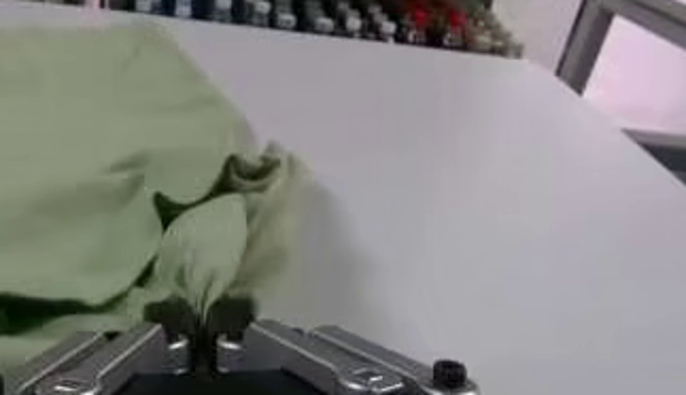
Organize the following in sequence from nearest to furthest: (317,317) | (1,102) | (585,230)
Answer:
1. (317,317)
2. (1,102)
3. (585,230)

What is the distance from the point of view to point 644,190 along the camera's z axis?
20.40 inches

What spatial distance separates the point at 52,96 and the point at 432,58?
0.368 metres

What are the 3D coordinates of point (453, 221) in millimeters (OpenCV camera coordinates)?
(62, 15, 432)

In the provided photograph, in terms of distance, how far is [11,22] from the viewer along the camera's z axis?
55.0 cm

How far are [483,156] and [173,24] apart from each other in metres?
0.296

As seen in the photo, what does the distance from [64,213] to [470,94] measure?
402mm

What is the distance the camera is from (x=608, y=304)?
39.2 centimetres

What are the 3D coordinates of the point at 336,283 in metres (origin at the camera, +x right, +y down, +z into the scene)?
(-0.005, 0.043, 0.353)

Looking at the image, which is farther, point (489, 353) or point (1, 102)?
point (1, 102)

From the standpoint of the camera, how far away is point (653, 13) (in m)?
1.219

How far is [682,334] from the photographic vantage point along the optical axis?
0.384 m

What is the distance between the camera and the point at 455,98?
0.602 meters

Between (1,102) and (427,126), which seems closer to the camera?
(1,102)

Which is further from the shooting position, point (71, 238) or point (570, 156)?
point (570, 156)

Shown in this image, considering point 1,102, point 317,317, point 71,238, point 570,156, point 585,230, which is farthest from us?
point 570,156

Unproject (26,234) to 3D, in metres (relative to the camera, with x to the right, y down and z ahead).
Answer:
(-0.137, 0.016, 0.288)

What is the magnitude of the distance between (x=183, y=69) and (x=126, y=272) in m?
0.237

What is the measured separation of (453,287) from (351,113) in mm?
201

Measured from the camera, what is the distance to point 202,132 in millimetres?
409

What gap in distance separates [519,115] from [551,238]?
0.597ft

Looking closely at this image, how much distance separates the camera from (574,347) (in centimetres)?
35.4

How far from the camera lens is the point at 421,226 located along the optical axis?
419 mm
